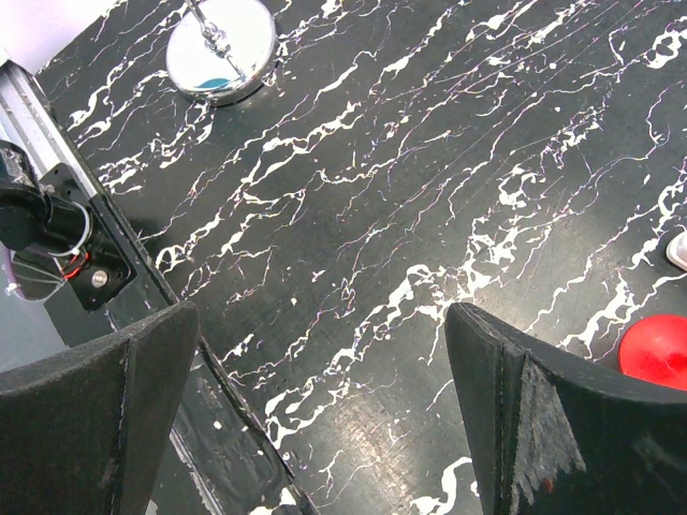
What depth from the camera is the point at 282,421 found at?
1.273 ft

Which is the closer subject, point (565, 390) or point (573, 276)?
point (565, 390)

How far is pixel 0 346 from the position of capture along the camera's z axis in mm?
483

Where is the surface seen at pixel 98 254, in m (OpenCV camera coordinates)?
(-0.280, -0.008, 0.476)

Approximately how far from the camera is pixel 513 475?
0.095m

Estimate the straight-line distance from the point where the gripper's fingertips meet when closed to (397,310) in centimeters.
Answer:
24.8

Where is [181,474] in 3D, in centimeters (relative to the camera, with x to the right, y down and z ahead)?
(-15.3, 20.1, 39.5)

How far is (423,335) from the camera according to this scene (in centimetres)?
37.9

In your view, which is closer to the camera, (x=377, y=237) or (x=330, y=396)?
(x=330, y=396)

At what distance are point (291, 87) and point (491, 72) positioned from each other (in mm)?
215

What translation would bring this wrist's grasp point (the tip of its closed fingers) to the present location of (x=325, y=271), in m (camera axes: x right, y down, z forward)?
(-0.010, -0.007, 0.265)

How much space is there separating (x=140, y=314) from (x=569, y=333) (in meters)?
0.420

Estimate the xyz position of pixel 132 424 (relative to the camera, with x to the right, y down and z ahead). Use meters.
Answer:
(-0.050, 0.039, 0.099)

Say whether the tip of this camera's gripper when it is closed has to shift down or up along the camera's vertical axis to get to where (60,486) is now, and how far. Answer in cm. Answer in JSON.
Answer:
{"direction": "down", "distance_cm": 2.3}

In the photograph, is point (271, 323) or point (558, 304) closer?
point (558, 304)

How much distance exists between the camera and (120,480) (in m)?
0.094

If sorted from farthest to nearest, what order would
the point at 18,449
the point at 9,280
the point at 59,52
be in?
the point at 59,52
the point at 9,280
the point at 18,449

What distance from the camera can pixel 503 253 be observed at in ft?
1.247

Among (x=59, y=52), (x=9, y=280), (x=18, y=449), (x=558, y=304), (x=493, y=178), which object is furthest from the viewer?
(x=59, y=52)

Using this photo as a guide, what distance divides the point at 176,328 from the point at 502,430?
0.095 meters

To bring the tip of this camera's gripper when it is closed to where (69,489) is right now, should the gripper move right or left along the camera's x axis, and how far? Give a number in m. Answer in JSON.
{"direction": "left", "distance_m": 0.042}

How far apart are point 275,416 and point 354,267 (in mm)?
158

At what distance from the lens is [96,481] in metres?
0.084

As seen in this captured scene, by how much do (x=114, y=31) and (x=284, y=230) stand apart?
15.70 inches

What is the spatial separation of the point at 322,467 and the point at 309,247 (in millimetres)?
204

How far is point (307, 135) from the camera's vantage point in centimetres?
45.7

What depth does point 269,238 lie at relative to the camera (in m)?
0.437
